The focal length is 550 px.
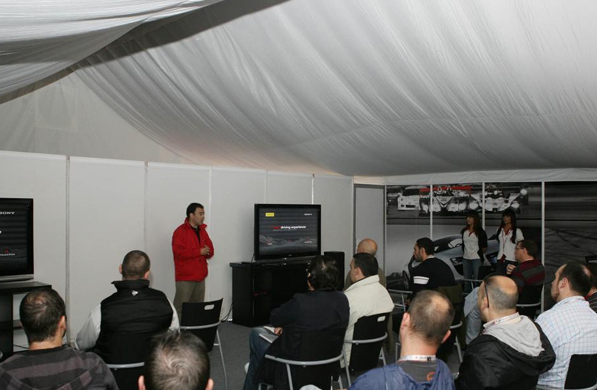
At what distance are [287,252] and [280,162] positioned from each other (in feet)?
6.11

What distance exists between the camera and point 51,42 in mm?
3787

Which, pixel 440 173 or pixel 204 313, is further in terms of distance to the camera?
pixel 440 173

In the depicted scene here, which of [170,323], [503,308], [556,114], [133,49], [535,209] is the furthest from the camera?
[535,209]

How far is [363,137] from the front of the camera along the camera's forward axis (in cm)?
737

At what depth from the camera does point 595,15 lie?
4063 mm

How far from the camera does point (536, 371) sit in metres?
2.67

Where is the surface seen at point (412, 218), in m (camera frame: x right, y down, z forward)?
(2.02, 0.41, 9.76)

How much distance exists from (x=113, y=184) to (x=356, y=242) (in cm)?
438

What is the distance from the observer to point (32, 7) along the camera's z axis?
270 cm

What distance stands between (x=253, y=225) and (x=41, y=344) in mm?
5503

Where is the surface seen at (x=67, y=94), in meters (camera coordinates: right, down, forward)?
(-3.45, -1.50, 8.43)

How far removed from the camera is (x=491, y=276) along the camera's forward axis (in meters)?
3.11

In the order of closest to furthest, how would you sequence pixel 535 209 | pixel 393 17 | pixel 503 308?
1. pixel 503 308
2. pixel 393 17
3. pixel 535 209

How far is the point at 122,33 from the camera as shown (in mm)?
4245

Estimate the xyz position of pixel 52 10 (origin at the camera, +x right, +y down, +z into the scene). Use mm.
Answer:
(-1226, -915, 2832)

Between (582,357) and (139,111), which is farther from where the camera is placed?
(139,111)

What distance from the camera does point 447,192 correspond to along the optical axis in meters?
9.40

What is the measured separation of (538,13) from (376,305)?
251 centimetres

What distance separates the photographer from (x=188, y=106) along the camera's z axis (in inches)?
309

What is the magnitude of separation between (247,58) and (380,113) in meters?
1.63

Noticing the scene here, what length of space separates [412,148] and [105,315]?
5179 millimetres
